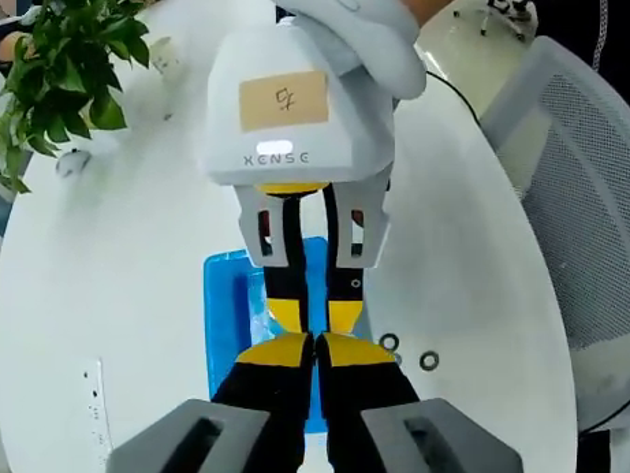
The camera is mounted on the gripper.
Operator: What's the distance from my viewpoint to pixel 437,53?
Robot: 139.5 centimeters.
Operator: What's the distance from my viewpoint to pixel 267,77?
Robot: 7.0 centimeters.
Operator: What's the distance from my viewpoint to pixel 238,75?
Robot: 7.2 centimeters.
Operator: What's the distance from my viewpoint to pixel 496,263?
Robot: 26.0 centimeters.
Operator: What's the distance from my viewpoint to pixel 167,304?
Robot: 31.4 centimeters.
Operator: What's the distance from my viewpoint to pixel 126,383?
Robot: 28.0 centimeters.
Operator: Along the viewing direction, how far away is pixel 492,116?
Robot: 30.4 centimeters.
